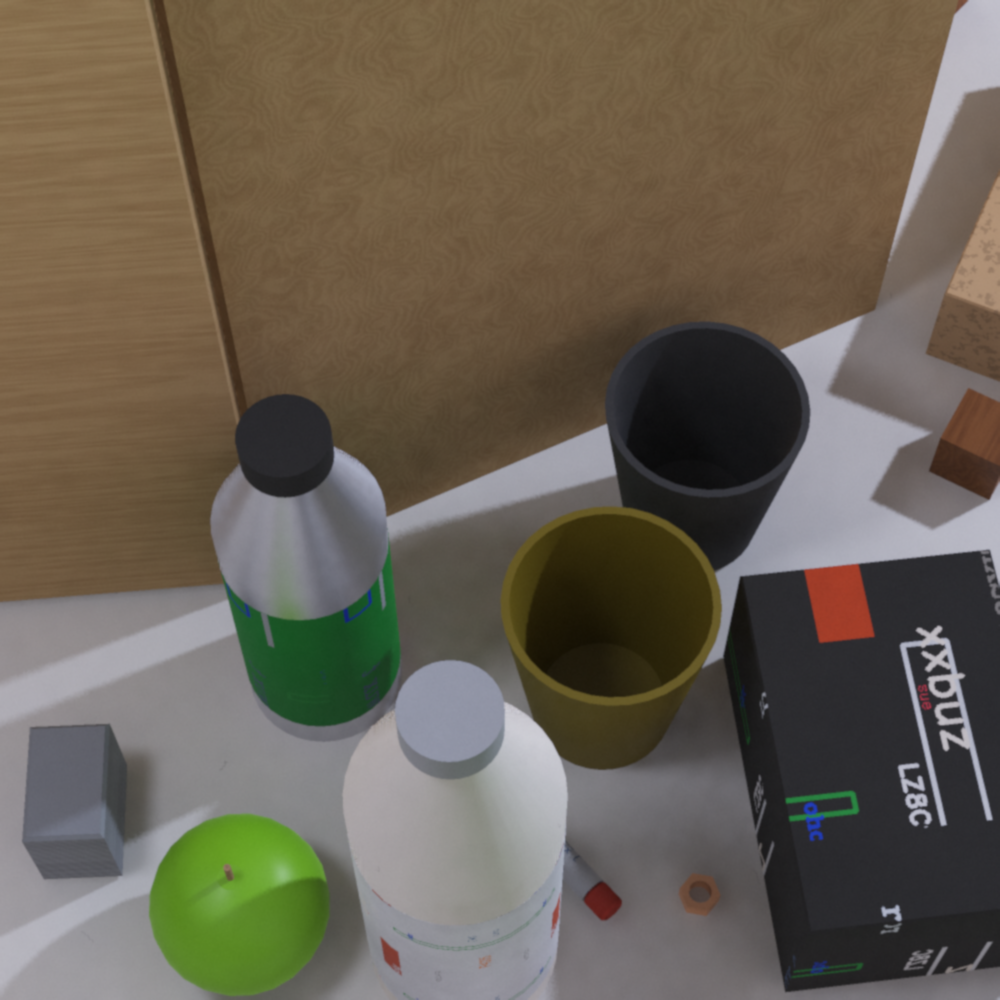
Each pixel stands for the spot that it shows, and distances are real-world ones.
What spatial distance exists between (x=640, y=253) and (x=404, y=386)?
0.322ft

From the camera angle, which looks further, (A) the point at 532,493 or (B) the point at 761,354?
(A) the point at 532,493

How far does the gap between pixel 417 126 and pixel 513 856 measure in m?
0.222

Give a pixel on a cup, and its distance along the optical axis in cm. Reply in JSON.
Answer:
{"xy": [706, 431], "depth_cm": 84.4}

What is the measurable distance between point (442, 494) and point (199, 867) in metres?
0.200

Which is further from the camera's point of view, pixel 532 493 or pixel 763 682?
pixel 532 493

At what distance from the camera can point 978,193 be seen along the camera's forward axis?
3.043ft

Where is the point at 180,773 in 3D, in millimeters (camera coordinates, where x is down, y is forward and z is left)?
(102, 800, 119)

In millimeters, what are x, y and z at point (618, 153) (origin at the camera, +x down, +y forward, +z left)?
(-116, 714, -40)

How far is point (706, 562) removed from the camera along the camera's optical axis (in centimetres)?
74.4

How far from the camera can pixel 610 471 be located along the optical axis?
0.862 meters

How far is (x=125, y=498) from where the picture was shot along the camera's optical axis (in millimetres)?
769

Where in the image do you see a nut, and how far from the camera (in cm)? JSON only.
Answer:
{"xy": [702, 883], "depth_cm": 77.4}

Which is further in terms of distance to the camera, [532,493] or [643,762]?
[532,493]

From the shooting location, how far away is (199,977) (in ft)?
2.381

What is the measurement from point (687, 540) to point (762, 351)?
0.293 feet

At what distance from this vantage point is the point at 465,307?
750 millimetres

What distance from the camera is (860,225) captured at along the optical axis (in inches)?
32.75

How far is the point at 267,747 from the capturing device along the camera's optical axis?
805 millimetres
